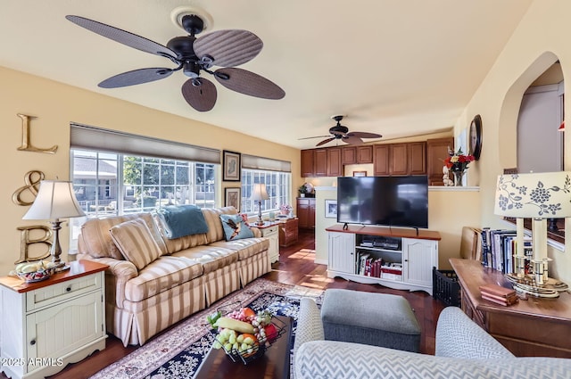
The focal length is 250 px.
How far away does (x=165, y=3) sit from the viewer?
4.69ft

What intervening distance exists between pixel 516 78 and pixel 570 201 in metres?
1.30

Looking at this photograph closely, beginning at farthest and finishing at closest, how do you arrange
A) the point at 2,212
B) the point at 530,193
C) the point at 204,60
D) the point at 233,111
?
the point at 233,111, the point at 2,212, the point at 204,60, the point at 530,193

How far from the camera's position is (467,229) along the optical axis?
3.06 metres

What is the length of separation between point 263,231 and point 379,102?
2.50m

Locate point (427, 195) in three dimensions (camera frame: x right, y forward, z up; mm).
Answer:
(1765, 3123, -77)

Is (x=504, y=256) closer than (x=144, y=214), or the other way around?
(x=504, y=256)

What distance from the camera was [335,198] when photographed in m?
4.04

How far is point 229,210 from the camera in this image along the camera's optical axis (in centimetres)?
385

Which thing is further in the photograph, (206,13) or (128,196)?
(128,196)

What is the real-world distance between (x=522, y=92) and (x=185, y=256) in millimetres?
3477

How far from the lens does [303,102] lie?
10.5 feet

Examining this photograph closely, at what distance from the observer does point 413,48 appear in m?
2.04

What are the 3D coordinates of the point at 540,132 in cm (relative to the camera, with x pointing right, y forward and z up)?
(225, 222, 50)

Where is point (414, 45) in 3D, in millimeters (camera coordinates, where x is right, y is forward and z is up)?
(1027, 2006, 1144)

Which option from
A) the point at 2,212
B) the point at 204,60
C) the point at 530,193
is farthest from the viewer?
the point at 2,212

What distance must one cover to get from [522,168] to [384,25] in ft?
5.94

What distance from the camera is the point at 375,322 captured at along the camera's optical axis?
169 cm

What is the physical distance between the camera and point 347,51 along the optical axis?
205cm

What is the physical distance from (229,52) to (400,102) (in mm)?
2762

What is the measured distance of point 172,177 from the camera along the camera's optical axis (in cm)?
365

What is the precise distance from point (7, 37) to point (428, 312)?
4.16 m

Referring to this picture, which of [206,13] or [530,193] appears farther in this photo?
[206,13]
